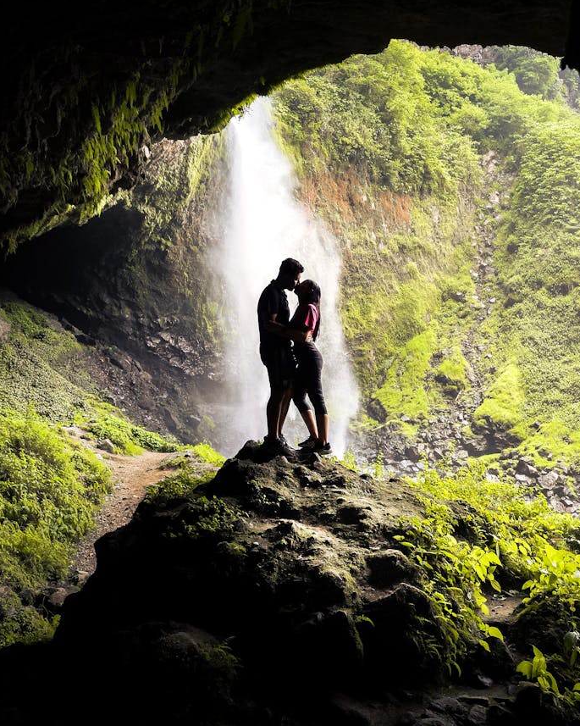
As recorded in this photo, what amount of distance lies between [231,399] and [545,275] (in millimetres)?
13017

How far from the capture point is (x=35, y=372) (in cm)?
1255

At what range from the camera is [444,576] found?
4164mm

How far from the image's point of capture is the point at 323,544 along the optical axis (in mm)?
4116

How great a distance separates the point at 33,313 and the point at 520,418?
14.6 m

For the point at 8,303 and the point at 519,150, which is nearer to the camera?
the point at 8,303

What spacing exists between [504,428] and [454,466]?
89.6 inches

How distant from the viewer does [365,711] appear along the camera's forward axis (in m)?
3.02

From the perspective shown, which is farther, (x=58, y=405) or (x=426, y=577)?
(x=58, y=405)

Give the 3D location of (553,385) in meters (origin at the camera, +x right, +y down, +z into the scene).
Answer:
(8.71, 0.76, 19.10)

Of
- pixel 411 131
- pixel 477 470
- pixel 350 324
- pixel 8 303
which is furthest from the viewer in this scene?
pixel 411 131

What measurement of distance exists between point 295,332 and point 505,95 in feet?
91.4

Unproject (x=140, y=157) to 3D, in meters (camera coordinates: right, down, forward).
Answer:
(-1.98, -2.72, 7.71)

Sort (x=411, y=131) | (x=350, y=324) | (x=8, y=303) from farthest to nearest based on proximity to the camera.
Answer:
(x=411, y=131) > (x=350, y=324) > (x=8, y=303)

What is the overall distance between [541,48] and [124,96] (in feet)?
13.2

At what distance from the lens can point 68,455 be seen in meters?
8.90

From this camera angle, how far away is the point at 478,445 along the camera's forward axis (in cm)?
1814

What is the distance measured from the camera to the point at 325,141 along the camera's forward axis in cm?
2168

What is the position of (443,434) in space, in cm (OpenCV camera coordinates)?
(491, 228, 1859)

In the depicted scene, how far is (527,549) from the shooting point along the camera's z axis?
15.1 ft

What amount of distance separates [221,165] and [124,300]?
17.0ft

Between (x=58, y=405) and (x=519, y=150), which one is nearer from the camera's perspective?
(x=58, y=405)

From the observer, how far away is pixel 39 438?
28.3ft
